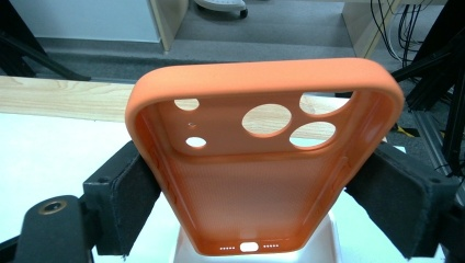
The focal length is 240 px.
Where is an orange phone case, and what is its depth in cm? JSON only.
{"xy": [263, 164], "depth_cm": 8.7}
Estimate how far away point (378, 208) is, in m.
0.077
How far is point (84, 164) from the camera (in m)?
0.282
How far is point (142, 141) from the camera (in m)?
0.066
